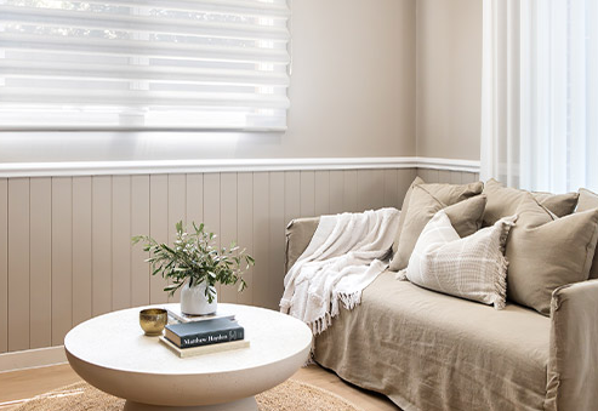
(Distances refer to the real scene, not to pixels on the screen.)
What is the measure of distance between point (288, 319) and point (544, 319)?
93cm

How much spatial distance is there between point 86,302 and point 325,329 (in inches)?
45.8

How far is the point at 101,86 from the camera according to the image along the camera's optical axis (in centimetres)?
346

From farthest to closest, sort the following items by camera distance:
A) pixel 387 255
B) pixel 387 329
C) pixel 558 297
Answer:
pixel 387 255, pixel 387 329, pixel 558 297

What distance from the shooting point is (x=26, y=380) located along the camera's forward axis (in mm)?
3233

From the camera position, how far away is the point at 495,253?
295 cm

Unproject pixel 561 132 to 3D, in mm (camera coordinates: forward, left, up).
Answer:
(3529, -1238, 345)

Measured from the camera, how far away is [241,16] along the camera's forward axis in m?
3.82

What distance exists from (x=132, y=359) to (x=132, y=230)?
1.40m

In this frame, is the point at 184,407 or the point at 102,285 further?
the point at 102,285

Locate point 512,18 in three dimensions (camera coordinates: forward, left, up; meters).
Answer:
(3.75, -1.08, 0.95)

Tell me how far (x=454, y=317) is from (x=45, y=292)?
190 cm

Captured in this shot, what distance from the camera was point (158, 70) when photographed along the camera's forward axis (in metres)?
3.60

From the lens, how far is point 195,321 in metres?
2.50

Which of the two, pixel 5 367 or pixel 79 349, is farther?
pixel 5 367

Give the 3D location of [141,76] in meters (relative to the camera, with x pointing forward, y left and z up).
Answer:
(3.56, 0.77, 0.63)

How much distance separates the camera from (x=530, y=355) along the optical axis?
2.39m

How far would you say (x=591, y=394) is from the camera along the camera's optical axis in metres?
2.28

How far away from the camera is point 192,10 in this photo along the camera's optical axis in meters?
3.66

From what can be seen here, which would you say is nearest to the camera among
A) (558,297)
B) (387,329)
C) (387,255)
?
(558,297)

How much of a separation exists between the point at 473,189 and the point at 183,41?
1605mm

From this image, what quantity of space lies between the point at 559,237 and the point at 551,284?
0.18 metres

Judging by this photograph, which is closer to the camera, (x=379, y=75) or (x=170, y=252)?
(x=170, y=252)
